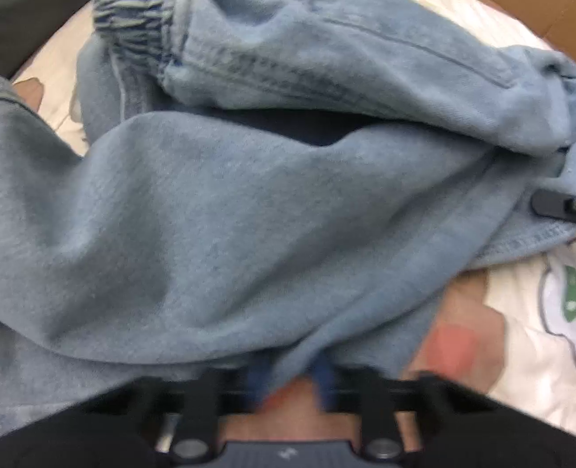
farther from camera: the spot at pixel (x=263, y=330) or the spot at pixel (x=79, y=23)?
The spot at pixel (x=79, y=23).
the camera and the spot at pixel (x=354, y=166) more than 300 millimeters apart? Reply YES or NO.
NO.
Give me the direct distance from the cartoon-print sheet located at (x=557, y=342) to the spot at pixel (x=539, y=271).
Roughly 66 millimeters.
